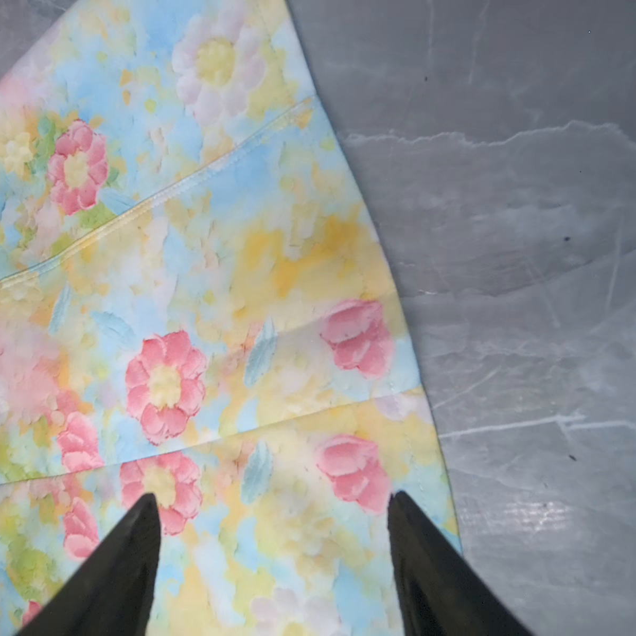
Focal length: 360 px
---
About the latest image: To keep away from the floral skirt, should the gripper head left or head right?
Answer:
right
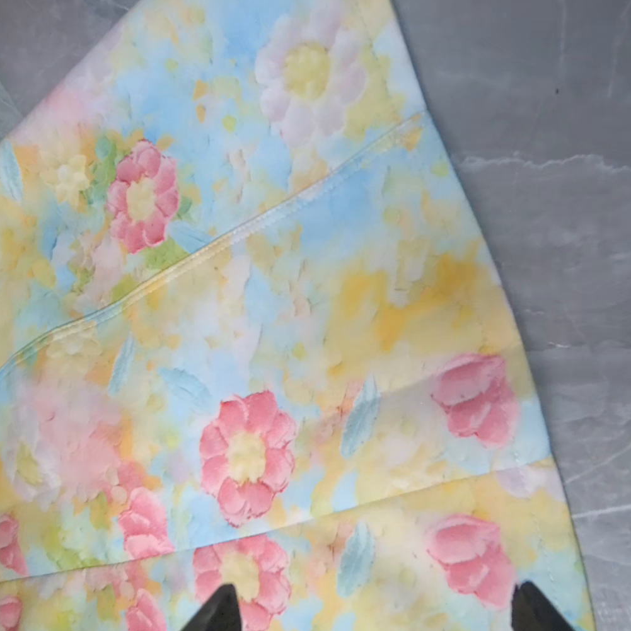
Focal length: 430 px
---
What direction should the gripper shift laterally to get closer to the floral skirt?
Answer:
left
